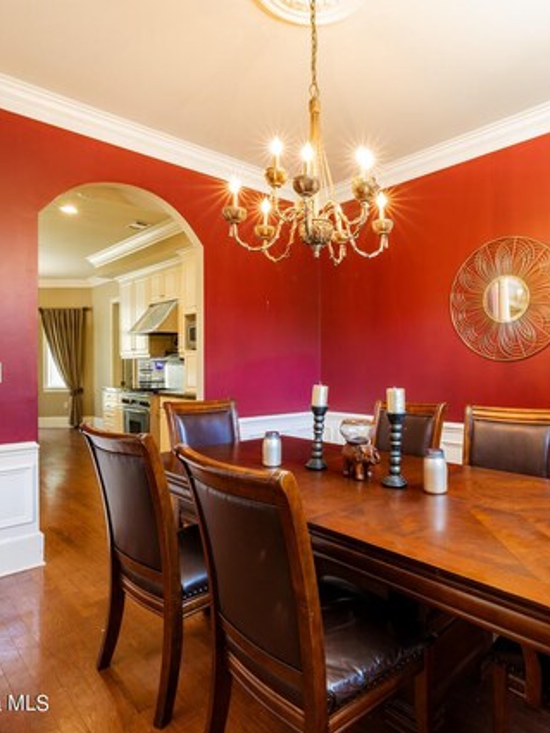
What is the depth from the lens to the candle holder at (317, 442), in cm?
201.6
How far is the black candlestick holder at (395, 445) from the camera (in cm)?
170.8
